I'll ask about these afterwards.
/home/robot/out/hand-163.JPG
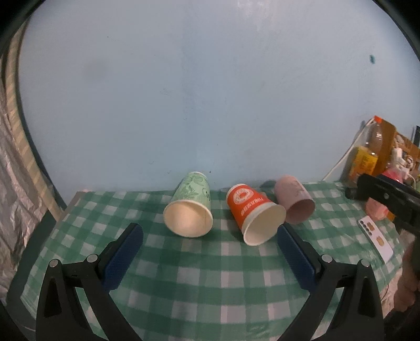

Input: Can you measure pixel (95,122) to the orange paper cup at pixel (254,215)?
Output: 39.7 cm or so.
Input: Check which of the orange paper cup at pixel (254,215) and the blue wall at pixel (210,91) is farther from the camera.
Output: That's the blue wall.
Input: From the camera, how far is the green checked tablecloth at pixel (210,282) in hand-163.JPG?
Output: Around 21.1 cm.
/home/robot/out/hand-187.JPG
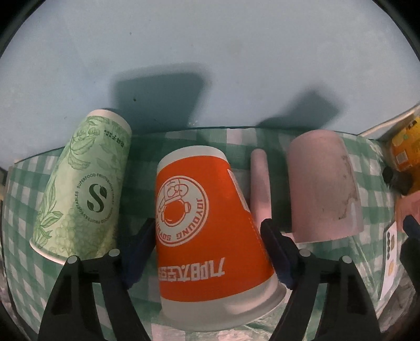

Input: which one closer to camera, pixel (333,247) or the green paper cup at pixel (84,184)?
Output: The green paper cup at pixel (84,184) is nearer.
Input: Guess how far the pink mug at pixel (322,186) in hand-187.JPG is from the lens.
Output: Estimated at 9.9 cm.
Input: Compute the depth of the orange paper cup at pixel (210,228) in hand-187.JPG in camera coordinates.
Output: Close to 7.8 cm.
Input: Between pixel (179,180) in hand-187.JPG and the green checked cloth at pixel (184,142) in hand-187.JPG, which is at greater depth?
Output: Looks like the green checked cloth at pixel (184,142) in hand-187.JPG.
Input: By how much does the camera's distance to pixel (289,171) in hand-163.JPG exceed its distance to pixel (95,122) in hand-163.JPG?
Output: About 10.8 cm further away.
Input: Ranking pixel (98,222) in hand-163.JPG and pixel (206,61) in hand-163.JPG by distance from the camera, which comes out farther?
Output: Pixel (98,222) in hand-163.JPG sits farther back.
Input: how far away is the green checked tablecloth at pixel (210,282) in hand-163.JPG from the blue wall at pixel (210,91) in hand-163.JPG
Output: About 34.5 cm, straight-line.
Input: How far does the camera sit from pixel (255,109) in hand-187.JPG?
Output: Roughly 16.8 cm.
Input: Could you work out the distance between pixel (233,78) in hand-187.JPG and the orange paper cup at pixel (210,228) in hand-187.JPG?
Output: Somewhere around 12.7 cm.
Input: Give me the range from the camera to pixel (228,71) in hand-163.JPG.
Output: Roughly 26.9 cm.
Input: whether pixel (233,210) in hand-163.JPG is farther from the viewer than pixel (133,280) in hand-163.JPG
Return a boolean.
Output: true
